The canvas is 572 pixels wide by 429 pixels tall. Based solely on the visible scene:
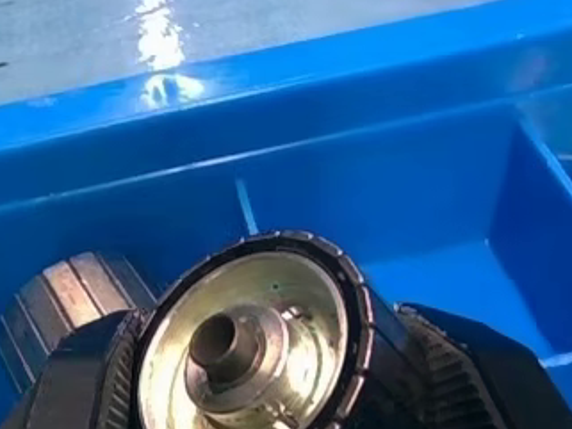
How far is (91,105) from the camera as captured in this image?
0.128 m

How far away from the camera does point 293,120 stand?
133mm

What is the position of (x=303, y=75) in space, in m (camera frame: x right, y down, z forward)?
(0.003, -0.025, 0.130)

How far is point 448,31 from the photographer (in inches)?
5.44

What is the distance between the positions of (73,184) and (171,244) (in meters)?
0.023

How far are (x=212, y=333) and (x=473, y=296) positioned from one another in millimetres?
87

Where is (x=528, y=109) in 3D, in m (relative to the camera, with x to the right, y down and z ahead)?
(0.046, -0.020, 0.146)

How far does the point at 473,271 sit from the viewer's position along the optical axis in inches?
6.34

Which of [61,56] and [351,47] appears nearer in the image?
[351,47]

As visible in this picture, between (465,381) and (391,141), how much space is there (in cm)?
7.1

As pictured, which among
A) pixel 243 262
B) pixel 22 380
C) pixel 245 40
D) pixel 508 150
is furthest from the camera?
pixel 245 40

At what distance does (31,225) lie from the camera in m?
0.129

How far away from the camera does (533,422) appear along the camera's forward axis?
7.2 cm

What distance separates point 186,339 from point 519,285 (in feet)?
0.292

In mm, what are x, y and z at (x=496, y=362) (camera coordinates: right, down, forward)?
(23, 16, 81)

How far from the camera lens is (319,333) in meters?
0.085

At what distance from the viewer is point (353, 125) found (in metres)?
0.138

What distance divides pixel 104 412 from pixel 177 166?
0.066 m

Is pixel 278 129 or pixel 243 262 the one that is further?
pixel 278 129

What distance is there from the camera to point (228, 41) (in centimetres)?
23.6

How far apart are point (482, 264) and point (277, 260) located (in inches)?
3.16

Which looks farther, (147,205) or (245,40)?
(245,40)

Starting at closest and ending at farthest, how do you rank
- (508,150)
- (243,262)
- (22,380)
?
(243,262), (22,380), (508,150)
